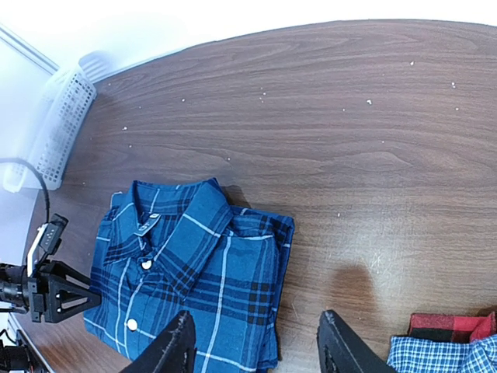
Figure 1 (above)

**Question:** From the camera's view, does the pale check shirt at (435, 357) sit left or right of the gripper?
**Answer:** right

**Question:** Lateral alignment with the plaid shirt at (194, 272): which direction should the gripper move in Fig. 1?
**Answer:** left

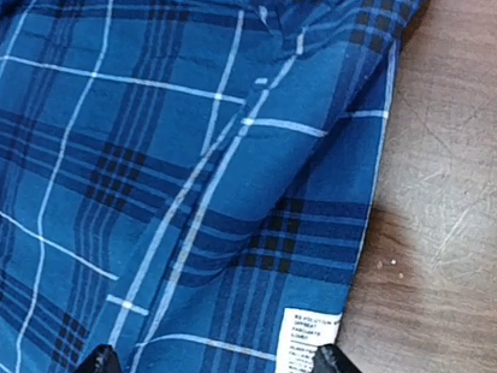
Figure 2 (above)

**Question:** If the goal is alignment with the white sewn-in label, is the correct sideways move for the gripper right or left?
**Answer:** right

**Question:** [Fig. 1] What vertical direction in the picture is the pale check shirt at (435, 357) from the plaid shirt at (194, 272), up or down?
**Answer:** down

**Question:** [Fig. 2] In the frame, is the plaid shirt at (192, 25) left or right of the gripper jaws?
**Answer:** left

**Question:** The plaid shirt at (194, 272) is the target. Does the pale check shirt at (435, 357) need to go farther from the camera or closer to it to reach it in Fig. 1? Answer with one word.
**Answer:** farther

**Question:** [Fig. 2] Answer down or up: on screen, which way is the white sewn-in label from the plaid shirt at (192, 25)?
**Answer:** down

